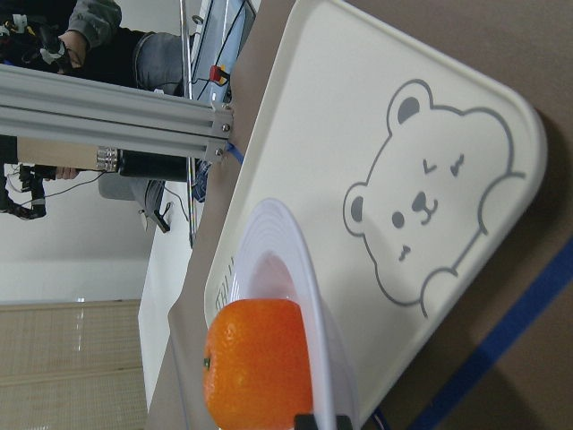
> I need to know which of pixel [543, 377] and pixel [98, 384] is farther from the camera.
pixel [98, 384]
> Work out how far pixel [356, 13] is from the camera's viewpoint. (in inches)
10.9
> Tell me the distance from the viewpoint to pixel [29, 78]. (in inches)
15.6
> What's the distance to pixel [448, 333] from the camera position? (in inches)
8.1
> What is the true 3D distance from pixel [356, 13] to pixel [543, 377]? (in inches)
9.3
